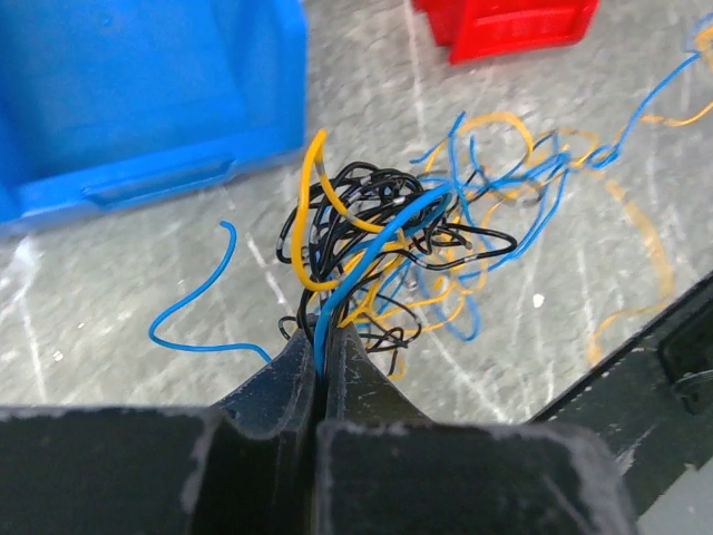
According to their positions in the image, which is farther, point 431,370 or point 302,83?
point 431,370

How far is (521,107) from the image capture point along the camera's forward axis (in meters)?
0.38

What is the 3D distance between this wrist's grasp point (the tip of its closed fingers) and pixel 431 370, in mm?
204

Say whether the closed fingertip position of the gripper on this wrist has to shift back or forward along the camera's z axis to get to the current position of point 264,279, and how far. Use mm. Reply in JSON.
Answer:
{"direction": "forward", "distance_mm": 155}

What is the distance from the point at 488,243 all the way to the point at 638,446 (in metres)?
0.21

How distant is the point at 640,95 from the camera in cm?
42.3

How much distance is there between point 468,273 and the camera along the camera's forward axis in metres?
0.35

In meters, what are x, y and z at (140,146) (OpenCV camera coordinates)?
(-0.128, -0.072, 0.283)

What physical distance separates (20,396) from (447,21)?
13.87 inches

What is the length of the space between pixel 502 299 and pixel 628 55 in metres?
0.26

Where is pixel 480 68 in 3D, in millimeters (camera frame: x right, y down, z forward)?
(95, -153, 370)

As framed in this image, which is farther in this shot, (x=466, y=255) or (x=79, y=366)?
(x=466, y=255)

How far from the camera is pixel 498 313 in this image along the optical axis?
35.8cm

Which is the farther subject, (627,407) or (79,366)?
(627,407)

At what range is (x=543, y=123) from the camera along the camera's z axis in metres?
0.39

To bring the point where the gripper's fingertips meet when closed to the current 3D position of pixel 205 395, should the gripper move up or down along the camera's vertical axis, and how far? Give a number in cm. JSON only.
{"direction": "down", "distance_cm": 5.8}

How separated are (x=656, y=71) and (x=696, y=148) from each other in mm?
80

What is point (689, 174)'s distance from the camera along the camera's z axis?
43.6 centimetres

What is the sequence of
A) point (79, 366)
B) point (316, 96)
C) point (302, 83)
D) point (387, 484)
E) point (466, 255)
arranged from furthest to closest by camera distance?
1. point (466, 255)
2. point (316, 96)
3. point (79, 366)
4. point (302, 83)
5. point (387, 484)

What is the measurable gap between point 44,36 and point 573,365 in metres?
0.42

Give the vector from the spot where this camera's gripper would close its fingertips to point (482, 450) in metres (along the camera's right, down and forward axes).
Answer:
(0.016, -0.006, -0.117)

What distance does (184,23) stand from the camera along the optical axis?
296mm

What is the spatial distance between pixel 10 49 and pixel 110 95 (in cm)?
5.5

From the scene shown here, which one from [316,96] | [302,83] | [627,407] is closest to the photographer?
[302,83]

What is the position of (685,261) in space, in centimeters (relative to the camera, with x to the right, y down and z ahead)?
(29.3, -0.5, 42.6)

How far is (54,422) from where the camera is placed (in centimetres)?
3.3

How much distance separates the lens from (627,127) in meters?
0.42
